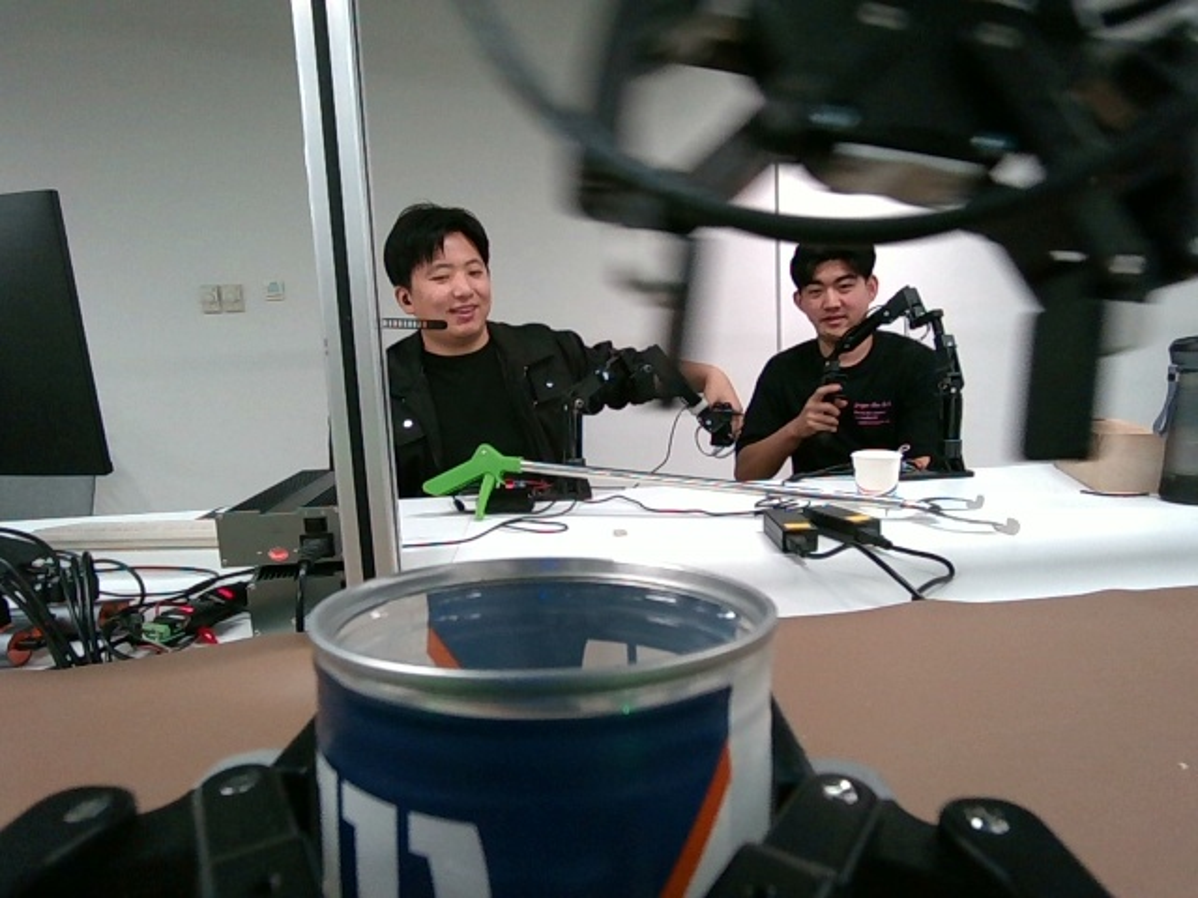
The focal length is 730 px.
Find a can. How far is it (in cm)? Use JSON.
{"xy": [543, 724], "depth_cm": 8.8}
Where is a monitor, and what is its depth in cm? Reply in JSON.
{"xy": [51, 429], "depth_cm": 83.2}
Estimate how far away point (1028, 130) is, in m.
0.175
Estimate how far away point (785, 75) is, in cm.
18.1
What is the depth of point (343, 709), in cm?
9.7
